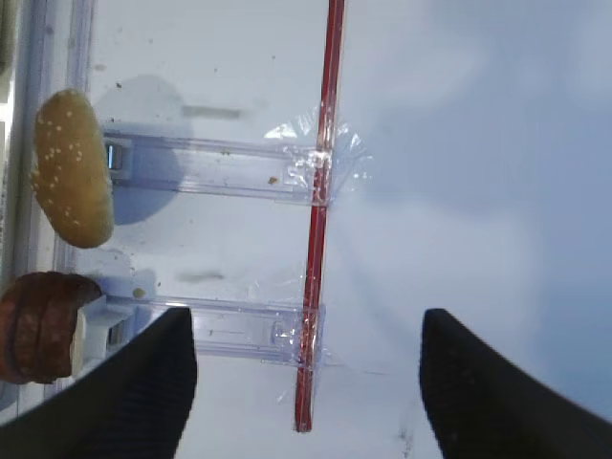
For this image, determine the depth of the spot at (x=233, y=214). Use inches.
12.3
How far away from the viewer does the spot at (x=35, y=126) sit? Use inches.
9.5
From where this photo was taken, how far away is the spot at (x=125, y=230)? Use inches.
12.3
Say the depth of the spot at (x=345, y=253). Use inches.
12.3
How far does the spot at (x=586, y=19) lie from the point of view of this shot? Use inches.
12.2
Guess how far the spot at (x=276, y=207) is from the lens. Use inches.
12.3
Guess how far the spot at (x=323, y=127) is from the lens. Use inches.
12.3
